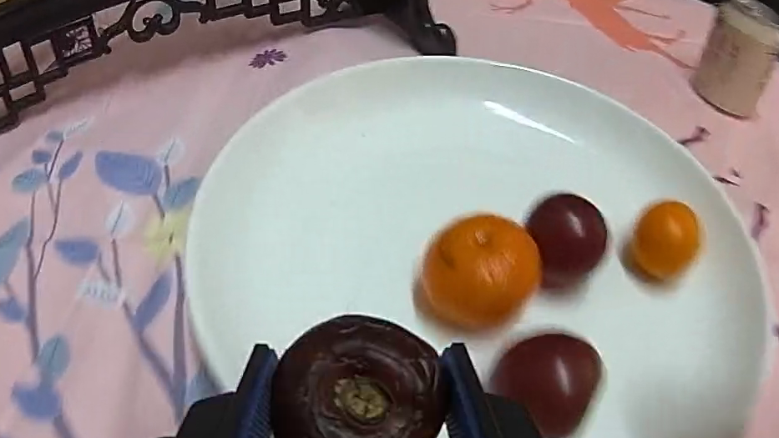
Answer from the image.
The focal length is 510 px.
If a divider were set up midway between the orange @ <483, 266> and the dark round fruit @ <358, 390>, which compartment would the orange @ <483, 266> end up in, from the camera's view: left or right?
Right.
If a vertical line is drawn on the image halfway between the orange @ <483, 266> and the dark round fruit @ <358, 390>, is the orange @ <483, 266> to its right or left?
Right.
If the picture were mirrored top-to-bottom, would the orange @ <483, 266> then sit nearer the top edge than the dark round fruit @ <358, 390>?
No.
If detections are sorted by top-left-origin y in ascending order, which comes first, the dark round fruit @ <358, 390> or the orange @ <483, 266>?
The orange.
